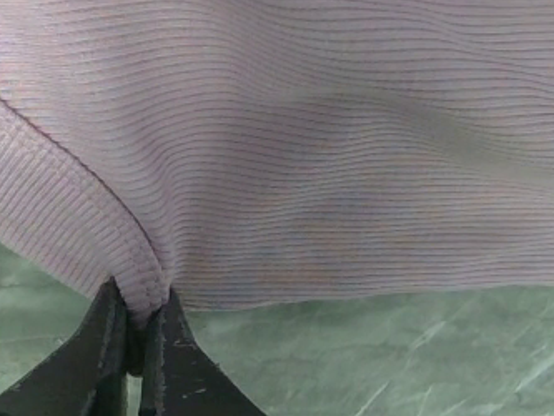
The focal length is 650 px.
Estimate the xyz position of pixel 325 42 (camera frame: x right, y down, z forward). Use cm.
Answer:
(0.8, -3.0, 12.2)

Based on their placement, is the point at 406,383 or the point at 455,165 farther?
the point at 406,383

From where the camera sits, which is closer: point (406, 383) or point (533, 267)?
point (533, 267)

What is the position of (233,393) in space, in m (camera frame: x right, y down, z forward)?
(-0.006, 0.025, 0.087)

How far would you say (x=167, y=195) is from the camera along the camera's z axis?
133 millimetres

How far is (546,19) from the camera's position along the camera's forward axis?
12.8cm

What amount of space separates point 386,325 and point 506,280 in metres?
0.030

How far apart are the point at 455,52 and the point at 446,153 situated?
2.3 centimetres

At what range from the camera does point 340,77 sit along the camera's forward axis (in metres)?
0.127

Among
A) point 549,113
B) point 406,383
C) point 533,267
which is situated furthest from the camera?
point 406,383

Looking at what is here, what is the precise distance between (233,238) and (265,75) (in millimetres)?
38

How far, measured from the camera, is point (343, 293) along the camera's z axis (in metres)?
0.157

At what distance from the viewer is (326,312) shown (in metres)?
0.163

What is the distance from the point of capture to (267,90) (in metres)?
0.126

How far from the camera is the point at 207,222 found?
139mm

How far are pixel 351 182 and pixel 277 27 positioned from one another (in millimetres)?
38

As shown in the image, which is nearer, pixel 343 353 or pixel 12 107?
pixel 12 107

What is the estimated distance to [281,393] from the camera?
17.7cm

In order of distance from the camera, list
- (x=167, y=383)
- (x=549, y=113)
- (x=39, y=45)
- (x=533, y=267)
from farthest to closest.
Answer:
(x=533, y=267)
(x=549, y=113)
(x=39, y=45)
(x=167, y=383)

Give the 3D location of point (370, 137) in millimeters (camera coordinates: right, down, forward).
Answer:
(18, -14, 136)

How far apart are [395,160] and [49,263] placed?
0.077 m

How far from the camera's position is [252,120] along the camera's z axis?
128 millimetres
